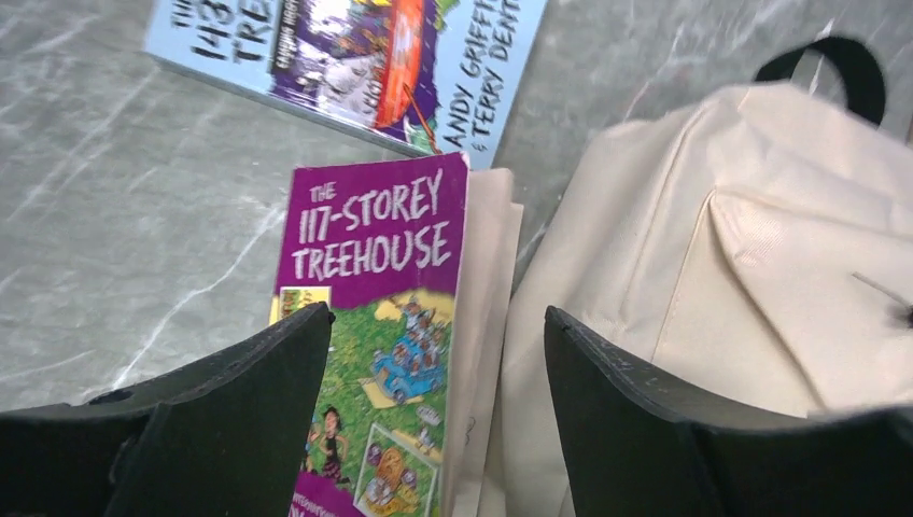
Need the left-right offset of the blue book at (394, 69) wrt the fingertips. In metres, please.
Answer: Close to 0.030 metres to the left.
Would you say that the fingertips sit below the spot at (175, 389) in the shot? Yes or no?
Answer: No.
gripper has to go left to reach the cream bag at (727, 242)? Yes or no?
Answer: no
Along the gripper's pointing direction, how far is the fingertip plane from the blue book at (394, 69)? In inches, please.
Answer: Approximately 6.6 inches.
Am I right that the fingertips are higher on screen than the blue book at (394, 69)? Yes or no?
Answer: No.
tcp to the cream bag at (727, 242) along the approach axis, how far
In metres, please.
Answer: About 0.068 metres along the axis.
